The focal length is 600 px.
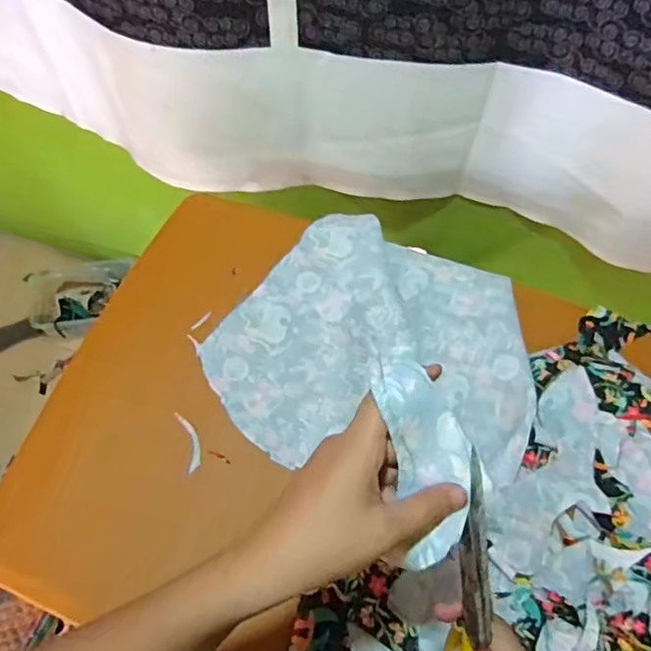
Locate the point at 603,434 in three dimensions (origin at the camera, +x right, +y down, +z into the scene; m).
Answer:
(0.275, 0.108, 0.597)

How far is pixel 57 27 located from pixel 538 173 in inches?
25.18

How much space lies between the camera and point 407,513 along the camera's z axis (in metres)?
0.31

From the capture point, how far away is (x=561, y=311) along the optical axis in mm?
684

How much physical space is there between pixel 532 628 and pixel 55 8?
2.810 ft

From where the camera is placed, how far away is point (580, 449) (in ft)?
1.94

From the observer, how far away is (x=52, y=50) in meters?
0.80

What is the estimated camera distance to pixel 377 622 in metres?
0.52

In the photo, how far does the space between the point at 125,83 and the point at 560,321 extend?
1.974 feet

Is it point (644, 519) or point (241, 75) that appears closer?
point (644, 519)

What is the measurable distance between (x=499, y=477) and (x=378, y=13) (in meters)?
0.47

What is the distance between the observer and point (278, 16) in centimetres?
62.4

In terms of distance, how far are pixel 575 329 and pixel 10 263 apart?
1290 mm

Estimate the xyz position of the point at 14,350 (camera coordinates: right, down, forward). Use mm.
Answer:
(-702, 56, 1360)

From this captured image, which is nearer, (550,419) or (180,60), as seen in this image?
(550,419)

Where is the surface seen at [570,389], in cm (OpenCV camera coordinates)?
(24.9, 6.5, 61.4)

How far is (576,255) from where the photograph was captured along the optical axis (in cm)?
88.1

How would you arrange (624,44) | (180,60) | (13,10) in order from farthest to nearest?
(13,10)
(180,60)
(624,44)

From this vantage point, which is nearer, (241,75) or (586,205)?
(241,75)

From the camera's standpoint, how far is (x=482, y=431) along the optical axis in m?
0.61

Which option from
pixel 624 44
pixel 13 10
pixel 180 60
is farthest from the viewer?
pixel 13 10

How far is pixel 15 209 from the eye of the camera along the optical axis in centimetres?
132.5

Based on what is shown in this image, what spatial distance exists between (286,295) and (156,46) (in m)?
0.32
